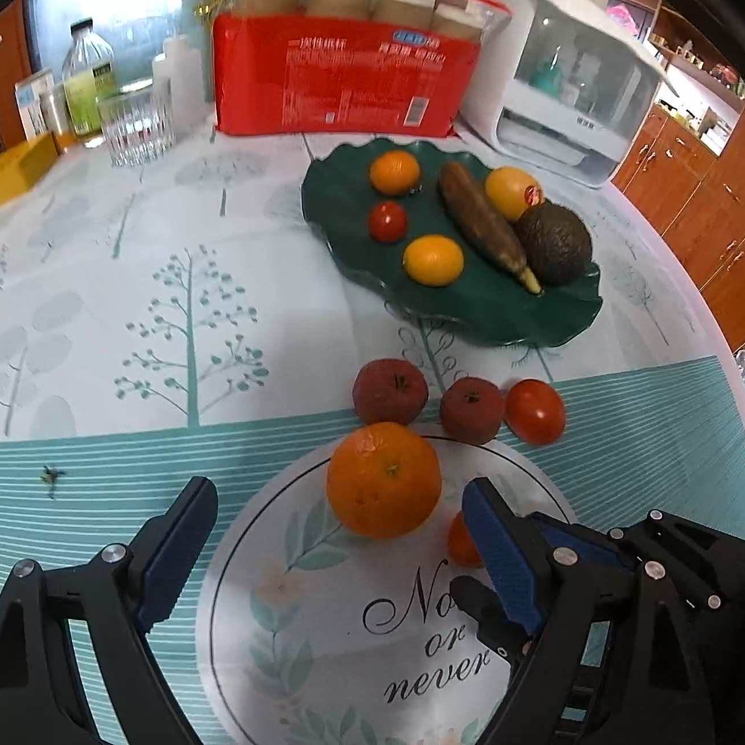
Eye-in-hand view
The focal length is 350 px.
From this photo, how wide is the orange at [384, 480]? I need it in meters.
0.044 m.

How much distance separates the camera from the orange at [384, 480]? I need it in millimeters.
121 mm.

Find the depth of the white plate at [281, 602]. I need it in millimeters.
126 mm.

